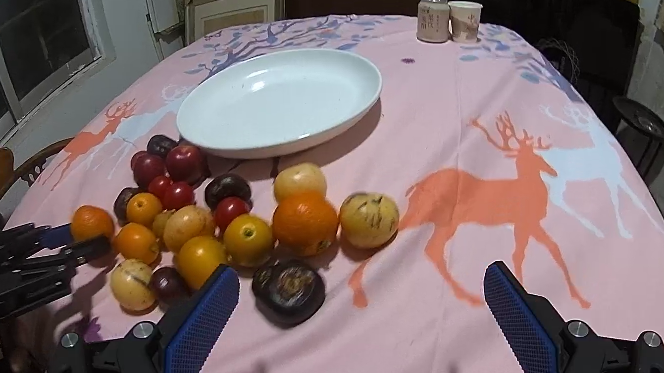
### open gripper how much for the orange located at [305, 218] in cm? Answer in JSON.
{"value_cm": 4.4}

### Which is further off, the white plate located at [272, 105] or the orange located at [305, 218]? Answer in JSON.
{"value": "white plate"}

